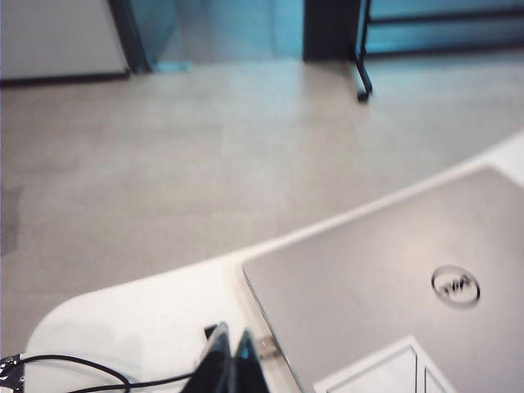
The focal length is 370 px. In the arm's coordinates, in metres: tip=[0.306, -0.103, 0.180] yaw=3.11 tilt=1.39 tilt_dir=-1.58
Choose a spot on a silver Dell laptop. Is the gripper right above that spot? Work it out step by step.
Silver Dell laptop: at (401, 299)
Spot straight below the gripper: below the picture
Gap right in the picture ≈ 0.102 m
Gap up in the picture ≈ 0.147 m
Picture right, in the arm's axes = (cos(yaw), sin(yaw)) = (cos(3.11), sin(3.11)) = (-1.000, 0.032)
Picture up, in the arm's axes = (-sin(yaw), cos(yaw)) = (-0.032, -1.000)
Move = gap right × picture right + gap up × picture up = 0.102 × (-1.000, 0.032) + 0.147 × (-0.032, -1.000) = (-0.107, -0.144) m
Goal = tip + move = (0.306, -0.103) + (-0.107, -0.144) = (0.199, -0.247) m
Distance to move = √((-0.107)² + (-0.144)²) = 0.179 m
Lined up (within 0.02 m)? 0.179 ≥ 0.02, so no
